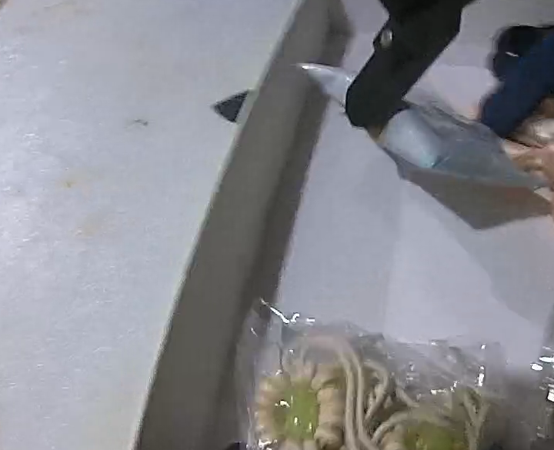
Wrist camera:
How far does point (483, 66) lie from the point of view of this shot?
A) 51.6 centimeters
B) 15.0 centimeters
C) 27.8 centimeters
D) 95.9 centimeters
C
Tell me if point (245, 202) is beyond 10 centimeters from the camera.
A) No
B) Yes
B
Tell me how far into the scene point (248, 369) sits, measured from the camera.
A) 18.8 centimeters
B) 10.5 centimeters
A
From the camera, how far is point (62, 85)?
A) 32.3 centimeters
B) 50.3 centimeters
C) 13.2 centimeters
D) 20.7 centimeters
A
